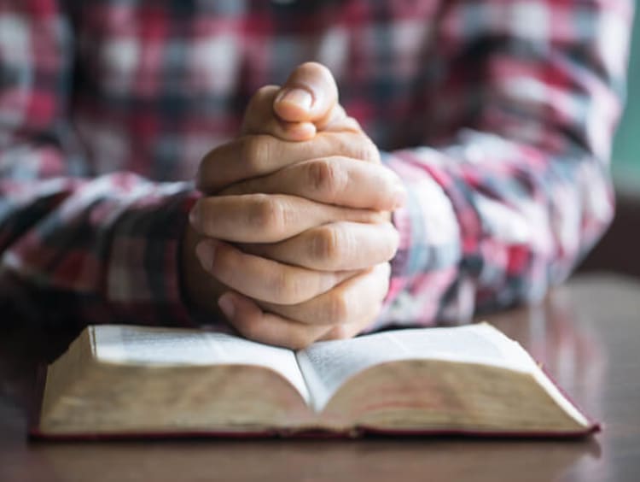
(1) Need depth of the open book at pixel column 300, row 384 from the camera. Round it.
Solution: About 62 cm from the camera.
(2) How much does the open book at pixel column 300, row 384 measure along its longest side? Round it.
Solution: About 22 cm.
